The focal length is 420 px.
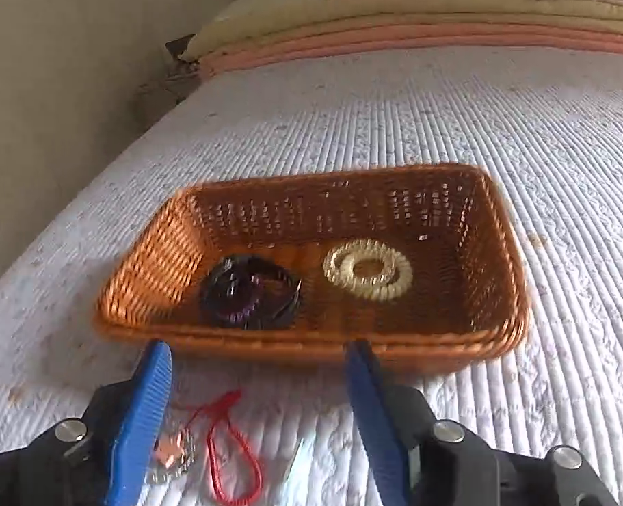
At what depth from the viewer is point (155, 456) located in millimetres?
234

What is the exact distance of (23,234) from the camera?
3.685 feet

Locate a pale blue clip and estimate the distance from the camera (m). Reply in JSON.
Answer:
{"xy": [286, 496], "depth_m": 0.210}

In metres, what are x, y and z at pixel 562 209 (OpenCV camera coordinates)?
(0.252, -0.042, 0.367)

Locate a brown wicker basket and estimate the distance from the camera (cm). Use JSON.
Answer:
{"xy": [153, 275], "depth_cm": 32.9}

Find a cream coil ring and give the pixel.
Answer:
[368, 270]

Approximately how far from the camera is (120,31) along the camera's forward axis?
154.2 cm

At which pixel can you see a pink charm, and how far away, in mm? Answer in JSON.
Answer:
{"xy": [169, 451], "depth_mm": 234}

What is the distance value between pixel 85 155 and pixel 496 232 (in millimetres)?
1538

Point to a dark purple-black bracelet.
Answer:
(249, 292)

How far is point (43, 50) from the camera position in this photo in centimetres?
114.0

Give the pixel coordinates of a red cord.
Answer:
[232,451]

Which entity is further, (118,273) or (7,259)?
(7,259)

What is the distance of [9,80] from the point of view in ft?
3.336

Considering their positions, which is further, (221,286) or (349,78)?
(349,78)

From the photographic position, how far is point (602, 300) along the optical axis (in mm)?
273

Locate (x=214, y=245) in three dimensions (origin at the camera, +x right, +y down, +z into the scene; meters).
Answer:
(-0.093, -0.008, 0.397)

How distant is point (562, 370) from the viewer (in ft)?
0.781

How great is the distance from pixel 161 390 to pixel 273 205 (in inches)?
11.07

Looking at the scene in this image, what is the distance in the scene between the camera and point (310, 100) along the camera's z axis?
29.17 inches

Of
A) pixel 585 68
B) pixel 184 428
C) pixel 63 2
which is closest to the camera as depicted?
pixel 184 428

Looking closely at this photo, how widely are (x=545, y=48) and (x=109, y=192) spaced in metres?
1.068

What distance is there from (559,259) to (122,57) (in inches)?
72.16
